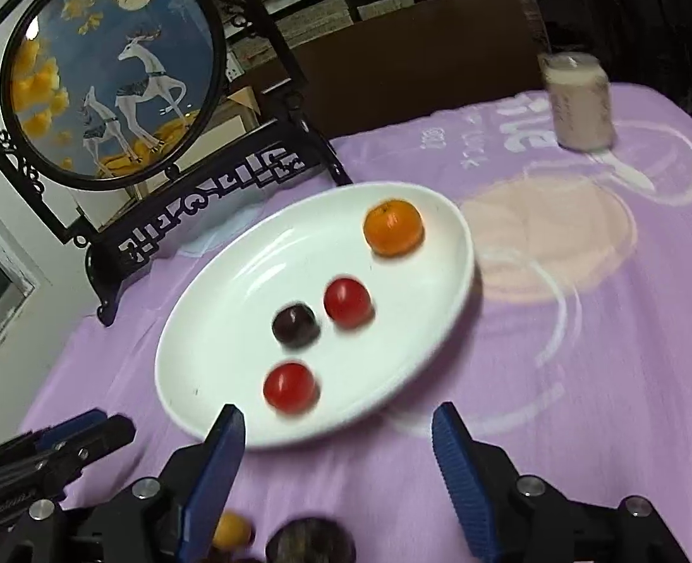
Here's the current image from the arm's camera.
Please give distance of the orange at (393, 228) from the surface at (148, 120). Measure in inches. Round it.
~14 inches
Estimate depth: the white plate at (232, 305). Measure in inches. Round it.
~14 inches
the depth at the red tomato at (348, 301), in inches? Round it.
~10 inches
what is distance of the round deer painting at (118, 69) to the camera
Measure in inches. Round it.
~14 inches
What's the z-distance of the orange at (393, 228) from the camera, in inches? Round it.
~11 inches
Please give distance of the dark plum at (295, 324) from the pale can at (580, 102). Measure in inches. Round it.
~13 inches
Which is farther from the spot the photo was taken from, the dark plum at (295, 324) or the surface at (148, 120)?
the surface at (148, 120)
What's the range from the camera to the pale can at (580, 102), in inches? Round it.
~11 inches
